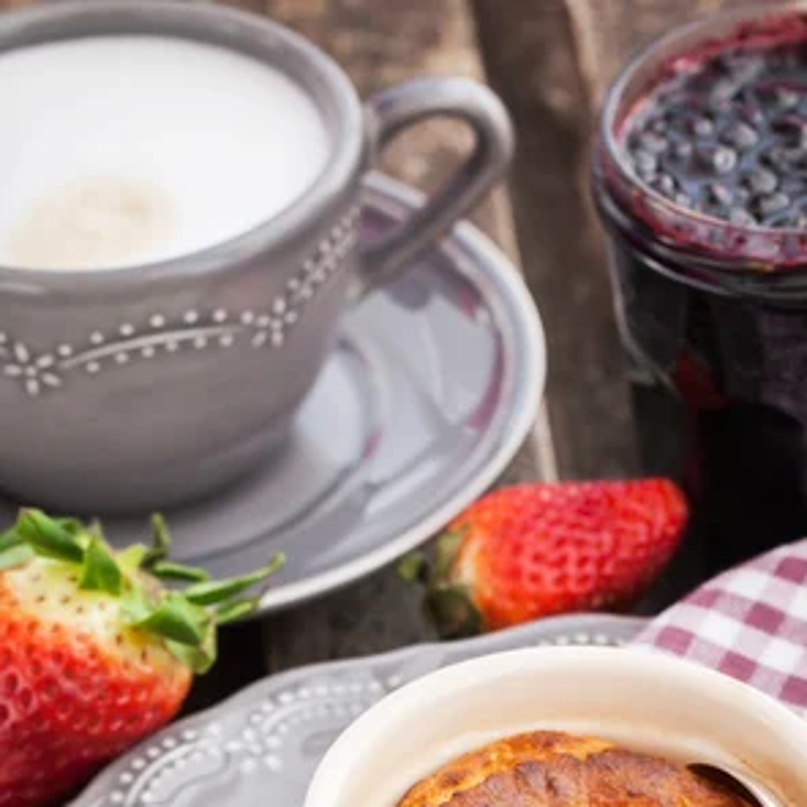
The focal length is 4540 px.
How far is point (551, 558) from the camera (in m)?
0.85
